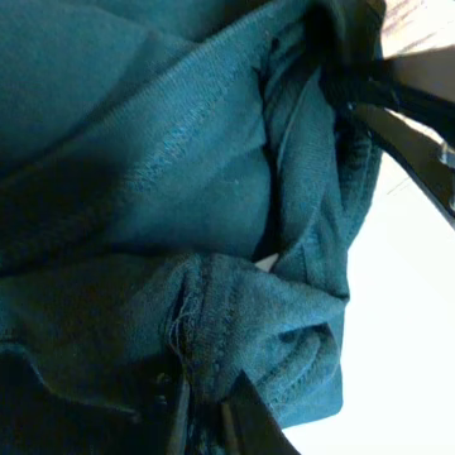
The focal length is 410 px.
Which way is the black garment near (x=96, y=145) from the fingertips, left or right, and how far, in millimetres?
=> left 36
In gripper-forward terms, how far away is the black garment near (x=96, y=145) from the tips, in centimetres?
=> 6.6
